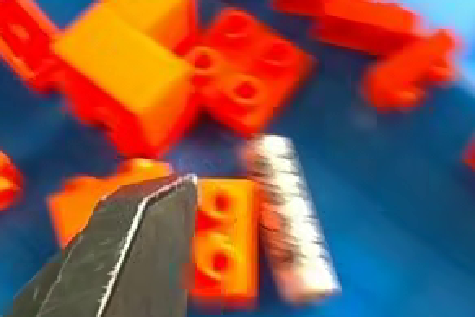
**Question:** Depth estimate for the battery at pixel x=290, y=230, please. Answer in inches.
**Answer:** 6.7 inches

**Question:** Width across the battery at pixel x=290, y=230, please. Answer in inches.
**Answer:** 0.6 inches

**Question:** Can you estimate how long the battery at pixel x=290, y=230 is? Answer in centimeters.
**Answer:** 4.7 centimeters

